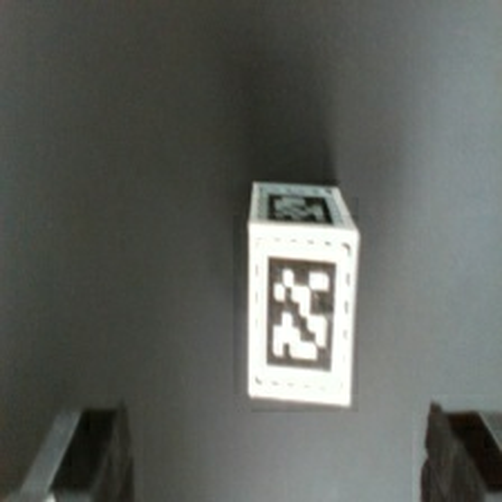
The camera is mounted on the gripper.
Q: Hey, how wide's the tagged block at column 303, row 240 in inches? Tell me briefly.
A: About 1.2 in across.
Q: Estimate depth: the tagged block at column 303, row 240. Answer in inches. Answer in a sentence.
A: I'd say 3.9 in.
